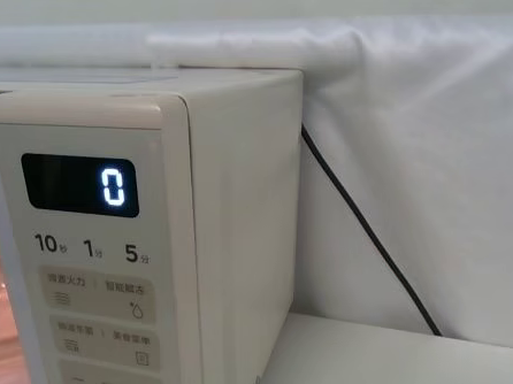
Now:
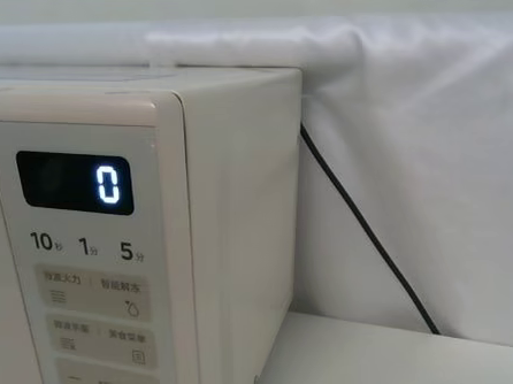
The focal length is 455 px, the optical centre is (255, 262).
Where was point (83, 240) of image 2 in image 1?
[88, 242]
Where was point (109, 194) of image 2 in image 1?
[114, 197]
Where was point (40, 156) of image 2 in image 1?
[46, 159]
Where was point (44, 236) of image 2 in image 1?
[48, 238]
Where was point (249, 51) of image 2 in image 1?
[250, 52]
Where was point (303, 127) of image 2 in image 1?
[304, 128]
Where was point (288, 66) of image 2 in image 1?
[289, 67]
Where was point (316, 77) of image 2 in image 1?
[317, 79]
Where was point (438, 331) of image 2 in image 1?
[440, 332]
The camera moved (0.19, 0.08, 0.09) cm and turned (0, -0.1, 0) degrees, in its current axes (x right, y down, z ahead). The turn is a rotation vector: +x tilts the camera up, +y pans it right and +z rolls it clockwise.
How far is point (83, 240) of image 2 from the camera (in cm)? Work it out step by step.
Match in image 1: (88, 242)
Lens distortion: small
Corrected for the turn = (88, 242) rotated by (0, 0.1, 0) degrees = (89, 242)
Shift in x = 89 − 83 = 6 px, too small to triangulate
Estimated depth ≈ 19.3 cm
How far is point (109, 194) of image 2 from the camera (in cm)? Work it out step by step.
Match in image 1: (114, 197)
Lens distortion: small
Corrected for the turn = (114, 197) rotated by (0, 0.1, 0) degrees = (115, 197)
Shift in x = 115 − 109 = 6 px, too small to triangulate
Estimated depth ≈ 18.0 cm
